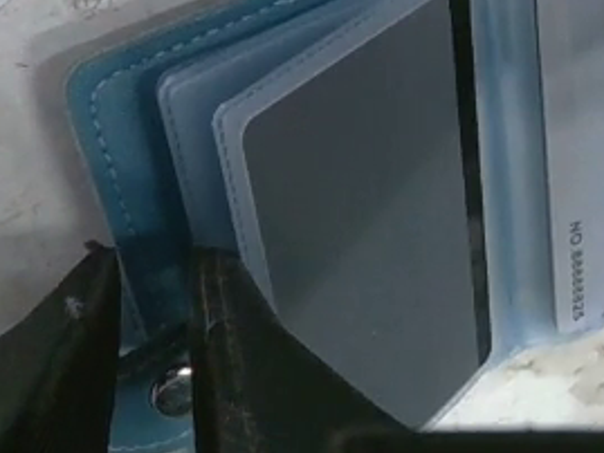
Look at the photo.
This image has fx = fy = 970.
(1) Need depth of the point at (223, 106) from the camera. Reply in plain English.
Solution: I'd say 14.0 centimeters.
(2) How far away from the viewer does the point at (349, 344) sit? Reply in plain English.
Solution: It's roughly 17.7 centimeters from the lens.
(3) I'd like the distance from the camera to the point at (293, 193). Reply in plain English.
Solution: Around 15.3 centimeters.
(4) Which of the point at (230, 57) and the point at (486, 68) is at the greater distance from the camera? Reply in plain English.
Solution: I think the point at (486, 68).
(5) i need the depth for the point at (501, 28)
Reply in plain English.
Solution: Around 17.0 centimeters.
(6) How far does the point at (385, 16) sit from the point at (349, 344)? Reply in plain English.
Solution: That's roughly 5.9 centimeters.
